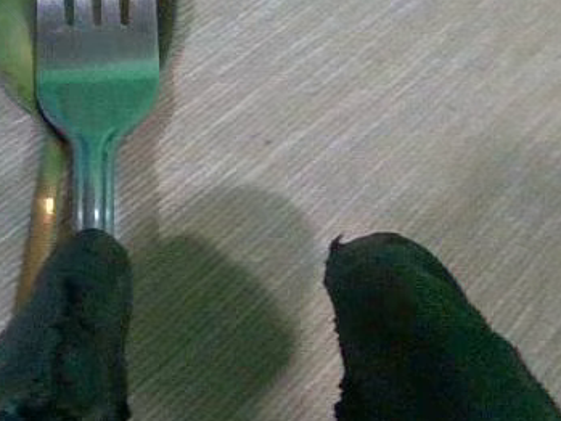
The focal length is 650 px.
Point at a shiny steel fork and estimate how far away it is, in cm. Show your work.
Pixel: (97, 63)
Opposite edges: (37, 32), (156, 32)
Size in the image = 156 − 37 = 119 px
Real size ≈ 2.3 cm
Depth = focal length × real size / size in the image = 650 × 2.3 / 119 = 12.6 cm
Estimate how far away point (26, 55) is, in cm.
12.6
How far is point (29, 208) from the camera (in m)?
0.121
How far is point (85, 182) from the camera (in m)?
0.117
